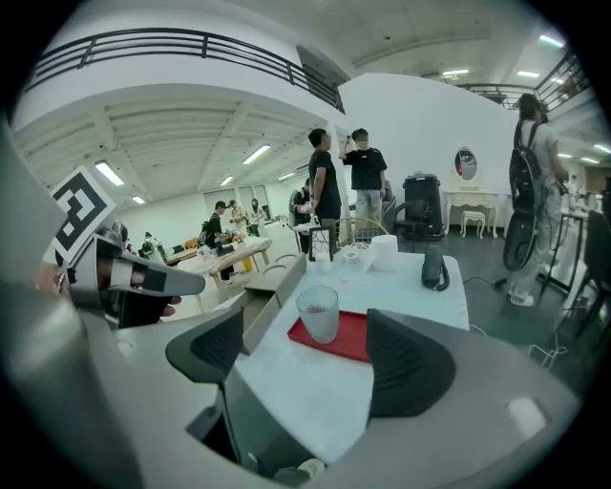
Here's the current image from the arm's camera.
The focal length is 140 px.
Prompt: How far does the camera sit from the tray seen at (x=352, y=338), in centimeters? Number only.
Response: 24.4

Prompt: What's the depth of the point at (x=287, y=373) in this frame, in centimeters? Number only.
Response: 20.0

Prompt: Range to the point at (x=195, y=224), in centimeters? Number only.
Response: 474.9

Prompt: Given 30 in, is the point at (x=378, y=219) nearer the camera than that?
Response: No

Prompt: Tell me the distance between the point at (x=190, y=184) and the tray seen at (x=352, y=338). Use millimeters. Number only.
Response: 6066

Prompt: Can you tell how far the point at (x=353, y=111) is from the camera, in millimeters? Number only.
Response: 2457

